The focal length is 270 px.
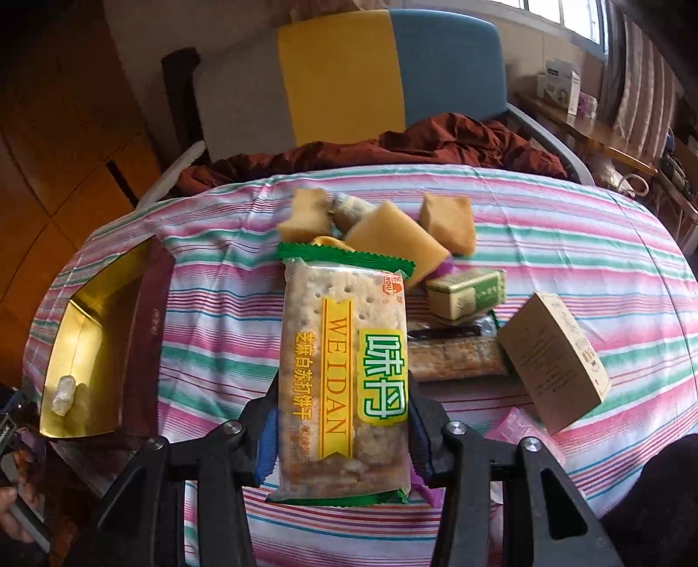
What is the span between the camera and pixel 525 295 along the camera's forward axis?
234mm

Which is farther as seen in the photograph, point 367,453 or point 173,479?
point 367,453

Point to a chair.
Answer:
[393,74]

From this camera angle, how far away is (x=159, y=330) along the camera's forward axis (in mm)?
270

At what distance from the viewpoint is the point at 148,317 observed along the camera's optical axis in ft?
0.841

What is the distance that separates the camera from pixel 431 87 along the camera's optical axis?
2.060 ft

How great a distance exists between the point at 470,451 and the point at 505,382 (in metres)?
0.160

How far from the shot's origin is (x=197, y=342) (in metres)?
0.261

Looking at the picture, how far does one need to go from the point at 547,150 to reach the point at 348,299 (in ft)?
2.355

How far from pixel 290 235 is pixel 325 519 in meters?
0.272

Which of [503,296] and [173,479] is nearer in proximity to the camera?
[173,479]

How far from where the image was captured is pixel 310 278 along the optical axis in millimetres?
117

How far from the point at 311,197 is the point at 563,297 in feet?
1.003

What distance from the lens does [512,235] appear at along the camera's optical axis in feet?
0.922

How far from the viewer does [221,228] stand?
1.212 feet

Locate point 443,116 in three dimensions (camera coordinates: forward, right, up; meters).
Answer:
(0.476, 0.228, 0.440)

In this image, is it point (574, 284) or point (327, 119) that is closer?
point (574, 284)

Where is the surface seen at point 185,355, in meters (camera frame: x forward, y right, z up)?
(0.255, -0.175, -0.054)
